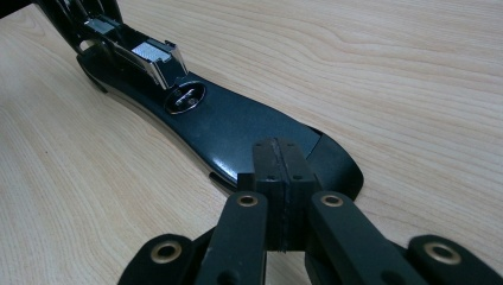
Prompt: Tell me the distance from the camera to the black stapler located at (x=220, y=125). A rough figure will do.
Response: 14 cm

